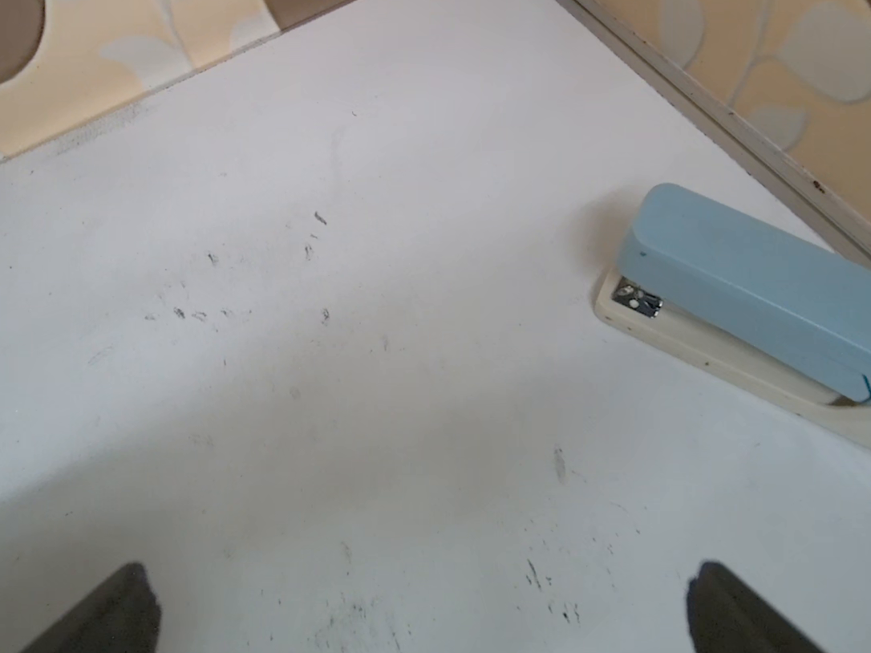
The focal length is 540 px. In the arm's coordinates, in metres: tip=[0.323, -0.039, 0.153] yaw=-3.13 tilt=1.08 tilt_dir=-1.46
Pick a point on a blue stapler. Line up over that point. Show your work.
Blue stapler: pixel (817, 326)
Where the gripper would land: (489, 651)
Gap right in the picture ≈ 0.130 m
Gap up in the picture ≈ 0.090 m
Picture right, in the arm's axes = (cos(yaw), sin(yaw)) = (cos(-3.13), sin(-3.13)) = (-1.000, -0.012)
Picture up, in the arm's axes = (-sin(yaw), cos(yaw)) = (0.012, -1.000)
Move = gap right * picture right + gap up * picture up = 0.130 * (-1.000, -0.012) + 0.090 * (0.012, -1.000) = (-0.129, -0.092) m
Target = tip + move = (0.323, -0.039) + (-0.129, -0.092) = (0.194, -0.131) m
Length of the move = sqrt((-0.129)^2 + (-0.092)^2) = 0.158 m
Lined up before the move (within 0.02 m)? 0.158 >= 0.02, so no
